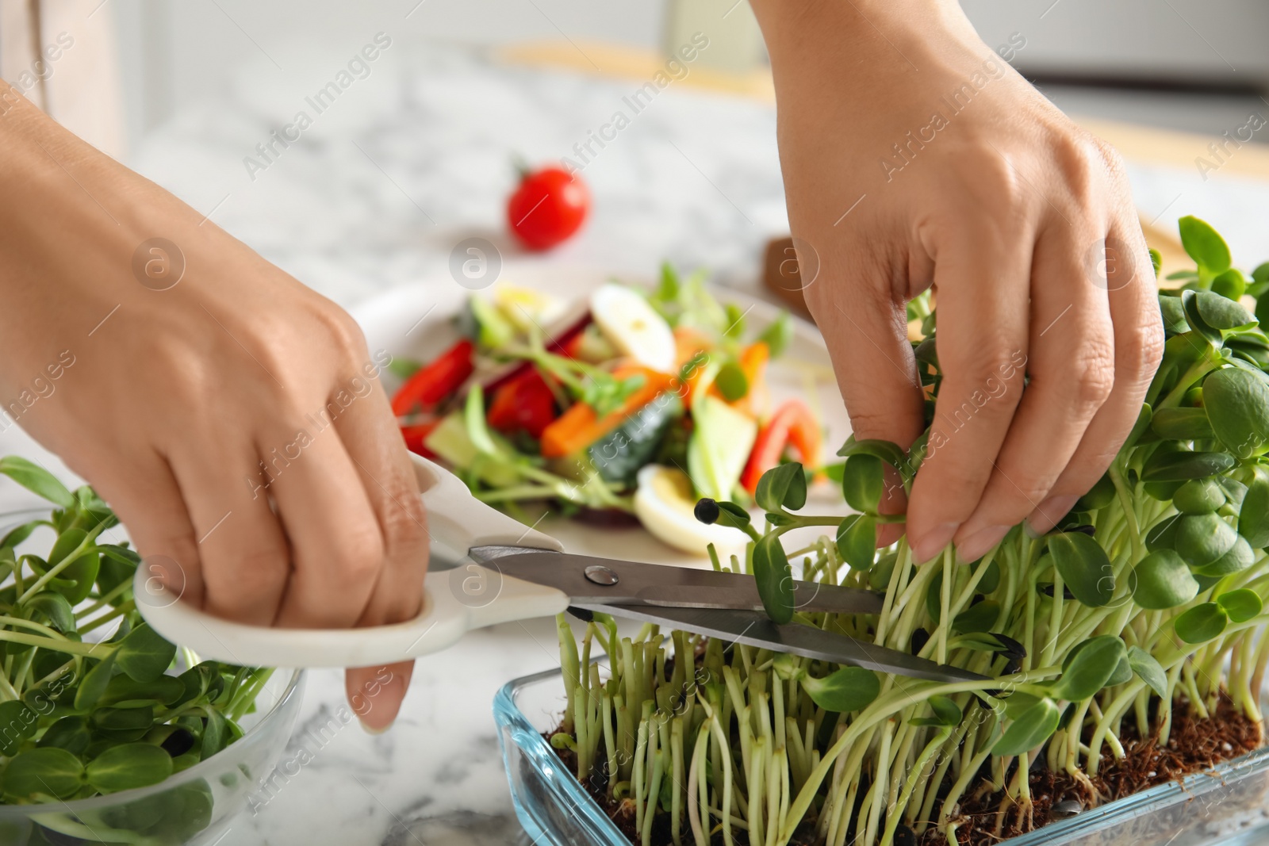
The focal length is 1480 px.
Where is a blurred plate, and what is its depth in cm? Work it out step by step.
Position in the image: (435, 330)
Edges: (352, 311), (839, 444)
Size in the image = √((839 − 352)² + (444 − 311)²) = 505 px
Real size ≈ 21.9 cm
Distance from the camera = focal length × real size / size in the image = 1480 × 21.9 / 505 = 64.2 cm
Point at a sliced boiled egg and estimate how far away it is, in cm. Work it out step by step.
Position in the image: (678, 515)
Edges: (636, 477), (727, 554)
Size in the image = √((727 − 636)² + (554 − 477)²) = 119 px
Real size ≈ 4.4 cm
Distance from the camera = focal length × real size / size in the image = 1480 × 4.4 / 119 = 54.7 cm
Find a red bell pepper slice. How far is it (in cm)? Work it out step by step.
Position in the image: (782, 437)
Edges: (740, 482), (812, 415)
Size in the image = √((812 − 740)² + (482 − 415)²) = 98 px
Real size ≈ 4.0 cm
Distance from the camera = focal length × real size / size in the image = 1480 × 4.0 / 98 = 60.4 cm
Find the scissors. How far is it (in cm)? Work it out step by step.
Position in the image: (533, 589)
Edges: (139, 595), (977, 678)
Size in the image = √((977 − 139)² + (678 − 595)²) = 842 px
Real size ≈ 21.0 cm
Distance from the camera = focal length × real size / size in the image = 1480 × 21.0 / 842 = 36.9 cm
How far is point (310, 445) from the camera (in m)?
0.33
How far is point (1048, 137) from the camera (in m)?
0.36
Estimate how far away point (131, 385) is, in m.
0.32
